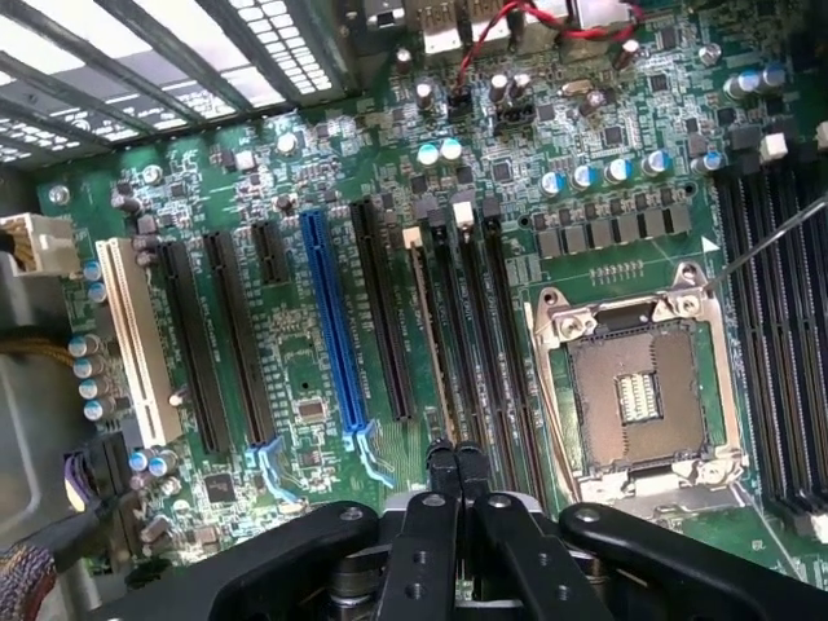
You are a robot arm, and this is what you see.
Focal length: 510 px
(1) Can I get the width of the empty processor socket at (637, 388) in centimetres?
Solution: 4.8 centimeters
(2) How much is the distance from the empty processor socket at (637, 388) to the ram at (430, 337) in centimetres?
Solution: 8.8 centimeters
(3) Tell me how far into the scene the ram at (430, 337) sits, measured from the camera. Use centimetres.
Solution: 20.9 centimeters
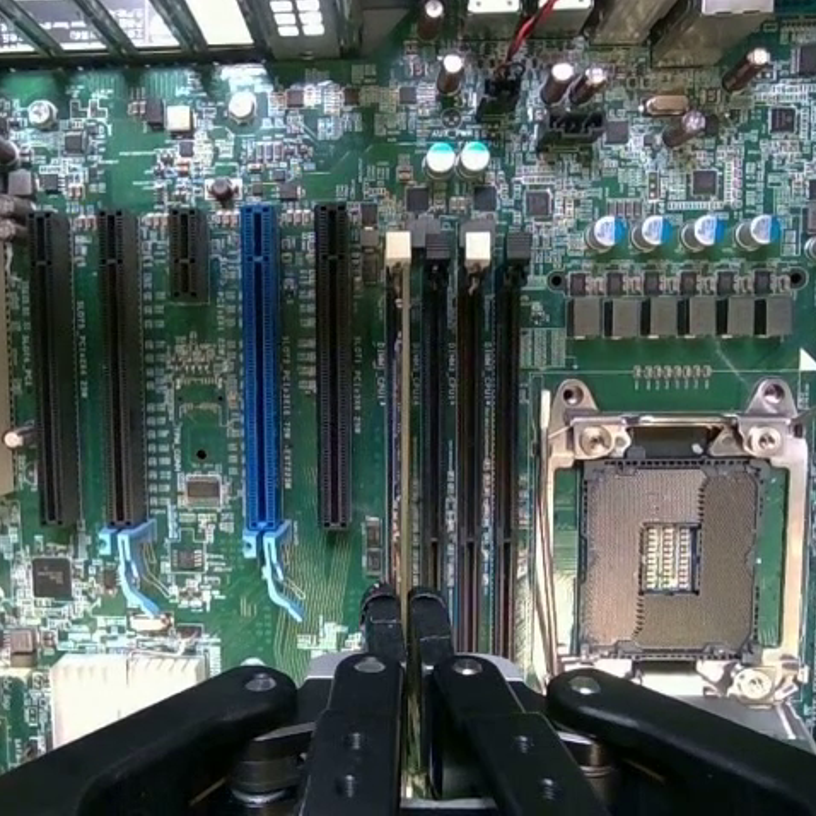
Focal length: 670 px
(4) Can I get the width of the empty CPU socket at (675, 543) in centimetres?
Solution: 4.8 centimeters
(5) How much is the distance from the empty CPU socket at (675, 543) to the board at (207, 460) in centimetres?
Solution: 13.8 centimeters
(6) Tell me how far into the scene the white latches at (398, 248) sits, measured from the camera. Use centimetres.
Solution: 17.3 centimeters
